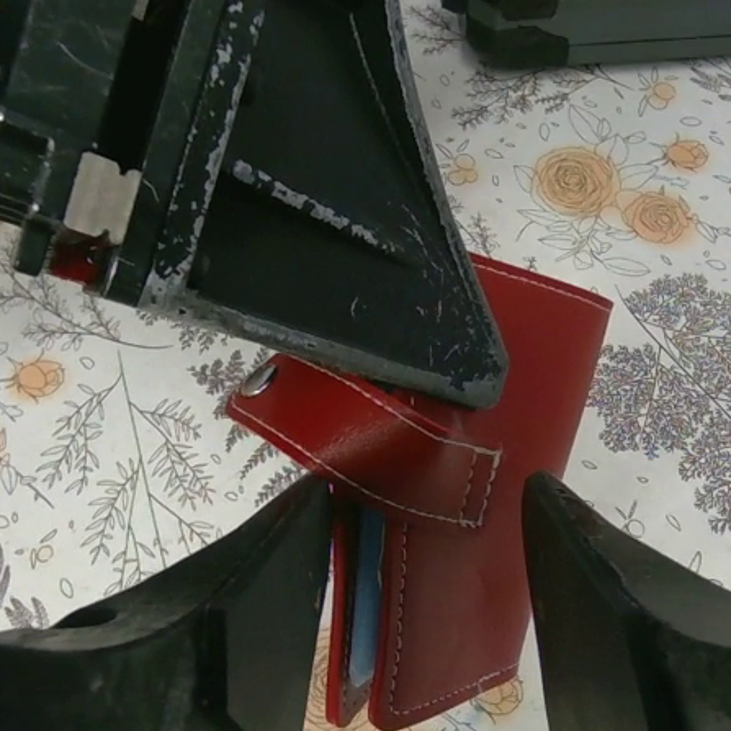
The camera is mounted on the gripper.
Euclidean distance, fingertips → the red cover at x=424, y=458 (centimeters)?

0.8

